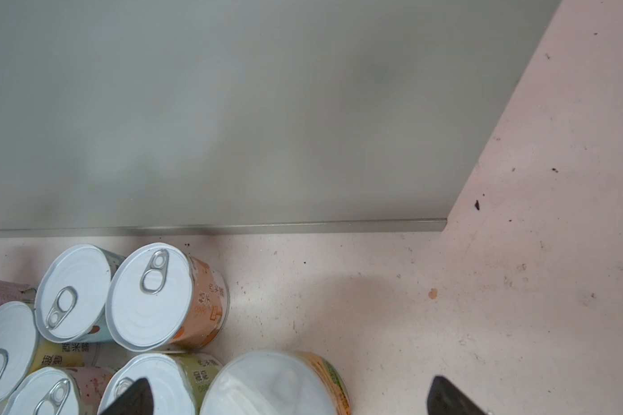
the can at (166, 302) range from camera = 221 mm
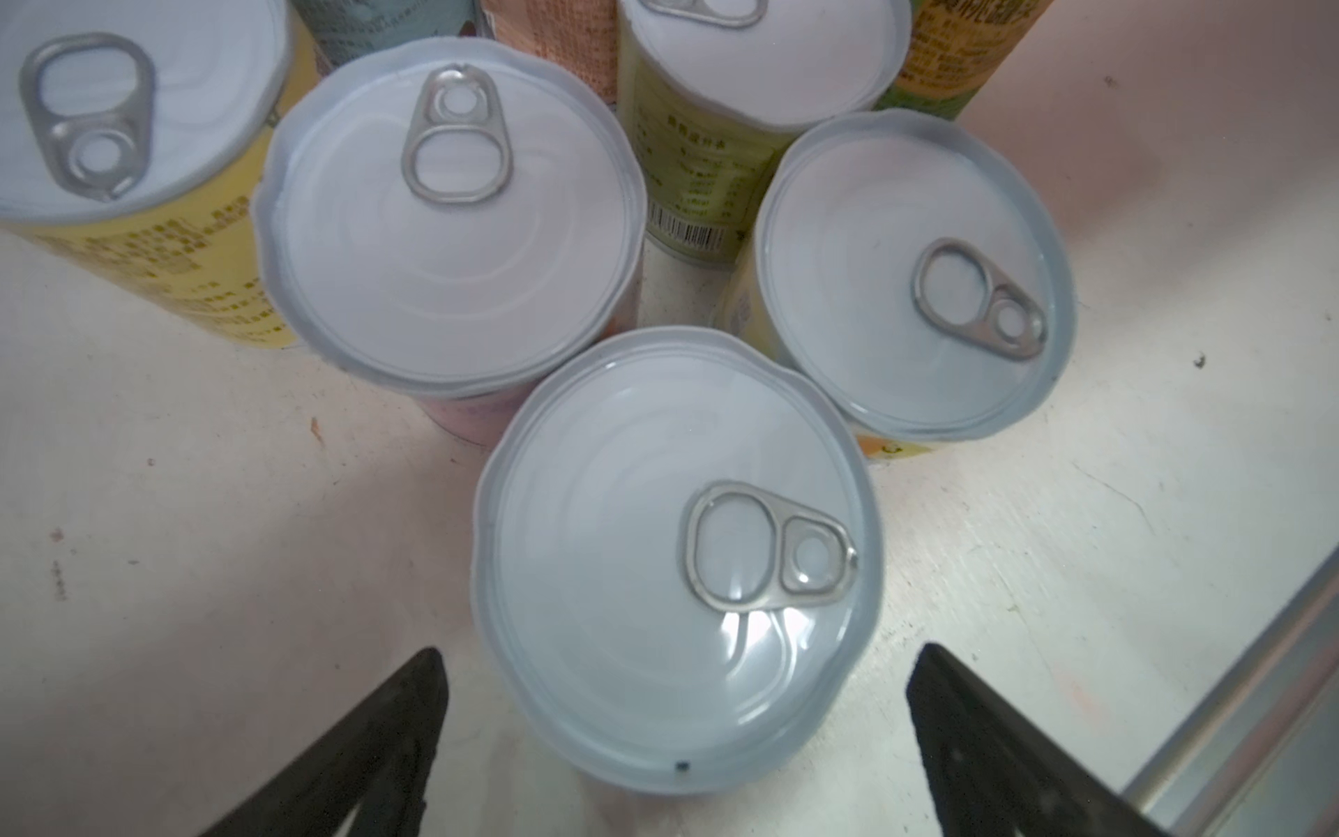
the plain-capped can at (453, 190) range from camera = 96 mm
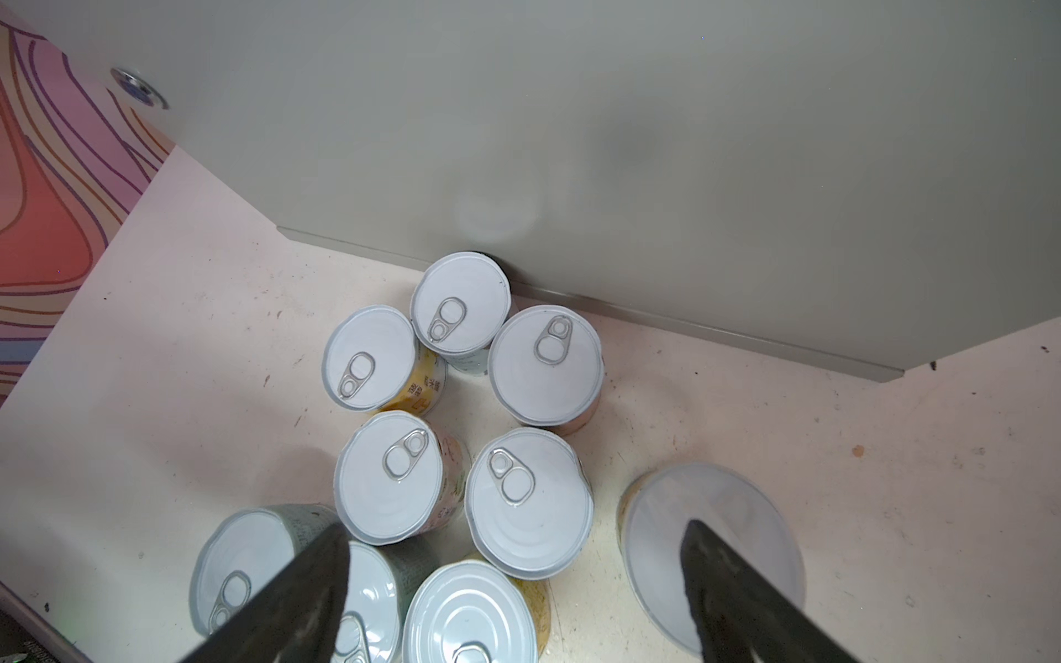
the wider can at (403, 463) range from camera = 238 mm
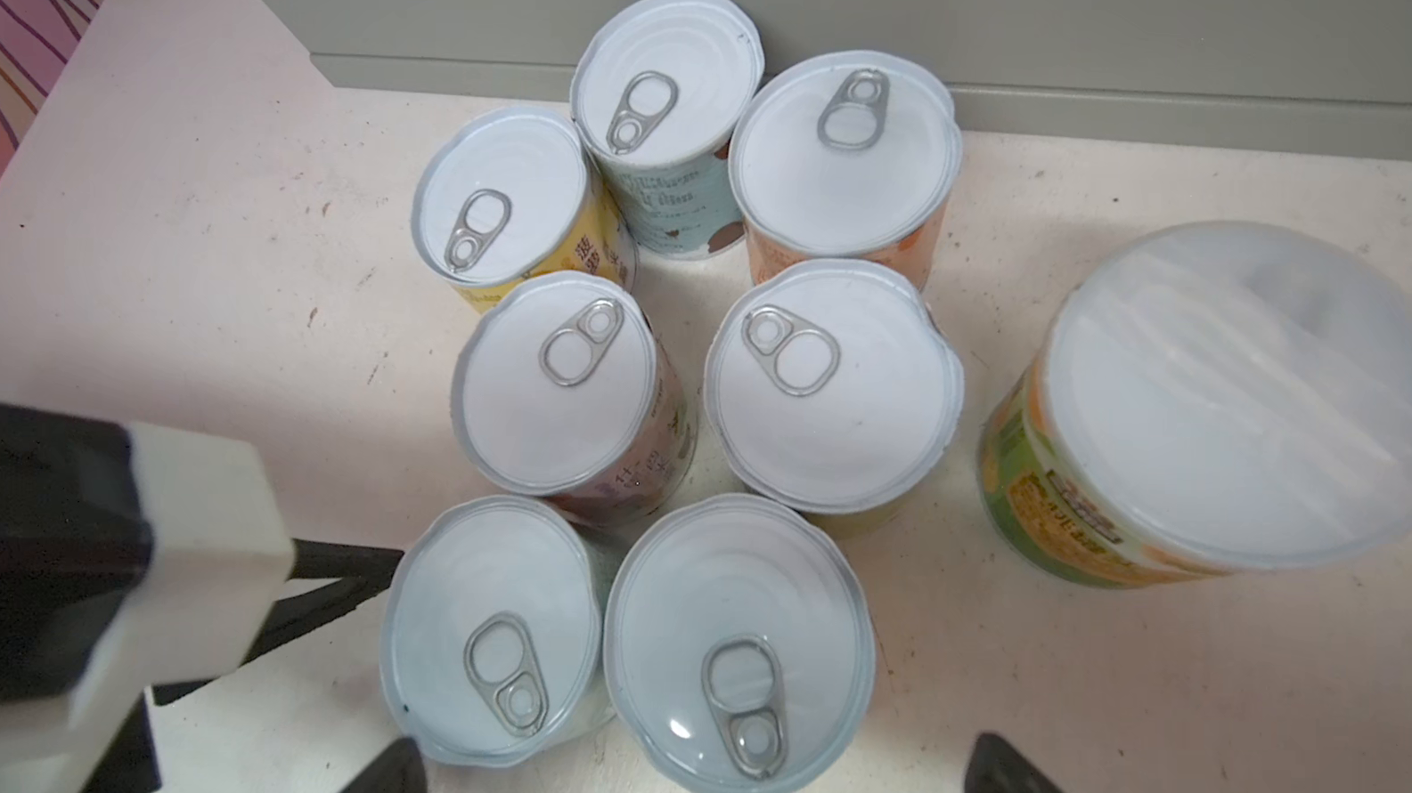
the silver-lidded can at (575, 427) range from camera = 196 mm
